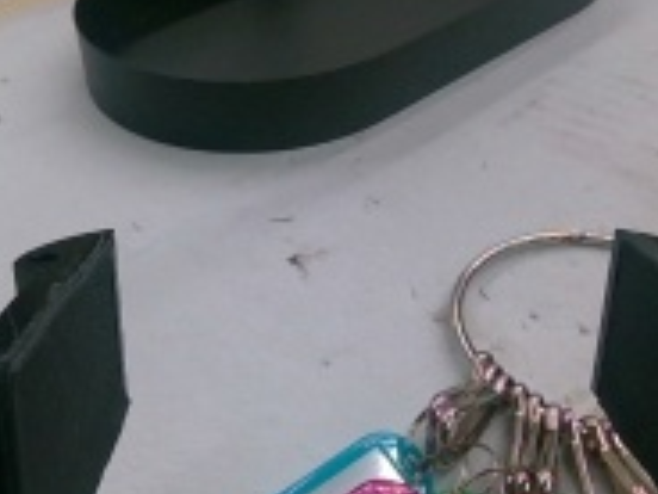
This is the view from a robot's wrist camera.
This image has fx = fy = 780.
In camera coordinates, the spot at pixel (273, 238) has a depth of 25.8 centimeters.
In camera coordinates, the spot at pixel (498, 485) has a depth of 17.0 centimeters.
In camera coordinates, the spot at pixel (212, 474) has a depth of 18.9 centimeters.
